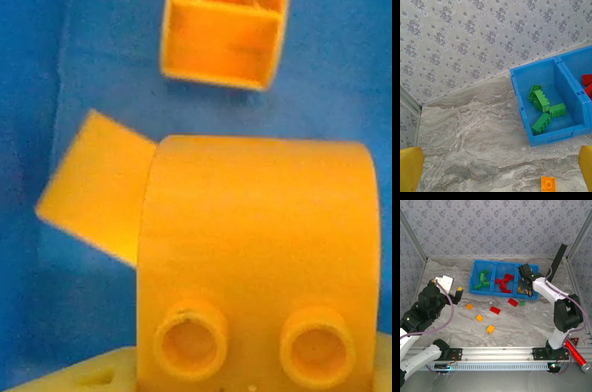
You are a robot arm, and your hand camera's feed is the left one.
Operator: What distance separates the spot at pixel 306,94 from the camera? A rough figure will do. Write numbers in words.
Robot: eight inches
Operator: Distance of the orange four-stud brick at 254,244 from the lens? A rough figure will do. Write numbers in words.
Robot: three inches
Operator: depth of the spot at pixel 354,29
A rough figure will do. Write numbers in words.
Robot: eight inches
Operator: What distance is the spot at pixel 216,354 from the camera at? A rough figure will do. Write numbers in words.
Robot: three inches
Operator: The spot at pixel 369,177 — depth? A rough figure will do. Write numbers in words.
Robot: three inches
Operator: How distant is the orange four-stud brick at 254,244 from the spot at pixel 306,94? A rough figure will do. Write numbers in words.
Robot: five inches
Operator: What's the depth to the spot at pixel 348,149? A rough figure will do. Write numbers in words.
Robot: three inches
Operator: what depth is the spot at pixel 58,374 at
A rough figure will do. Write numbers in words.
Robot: three inches
